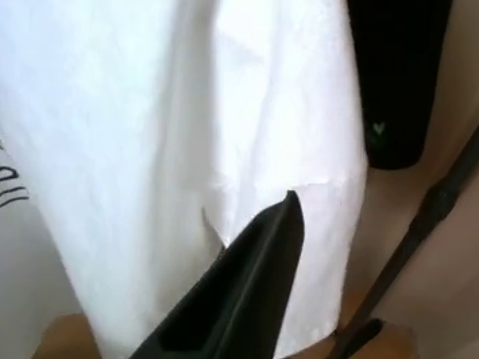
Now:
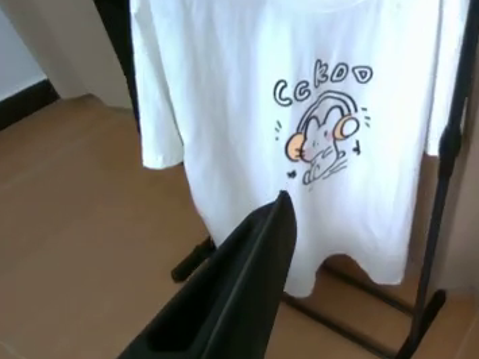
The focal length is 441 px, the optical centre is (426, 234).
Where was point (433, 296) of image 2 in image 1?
[368, 323]
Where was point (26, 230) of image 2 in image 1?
out of view
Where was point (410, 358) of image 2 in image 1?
out of view
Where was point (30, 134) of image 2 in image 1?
out of view
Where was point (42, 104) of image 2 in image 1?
out of view
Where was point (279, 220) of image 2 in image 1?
on the gripper
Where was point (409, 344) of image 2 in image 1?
out of view
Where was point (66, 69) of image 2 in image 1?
out of view
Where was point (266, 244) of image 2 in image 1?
on the gripper
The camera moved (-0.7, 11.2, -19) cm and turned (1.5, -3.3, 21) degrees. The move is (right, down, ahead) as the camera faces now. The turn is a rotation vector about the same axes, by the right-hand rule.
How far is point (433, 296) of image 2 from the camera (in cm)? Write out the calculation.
Same point in image 1: (368, 323)
Lens distortion: small
Corrected for the turn = (368, 323) rotated by (-1.5, 3.3, -21) degrees = (431, 345)
Shift in y = 345 − 296 = 49 px
Pixels from centre = 345 − 234 = 111 px
Depth = (focal length × move down − pixels from centre × move ahead) ÷ shift = (441 × 11.2 − 111 × (-19)) ÷ 49 = (4939.2 − (-2109)) ÷ 49 = 7048.2 ÷ 49 = 143.8 cm
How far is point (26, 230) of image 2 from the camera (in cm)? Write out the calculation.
Same point in image 1: out of view, so can't triangulate
Depth ≈ 133.7 cm
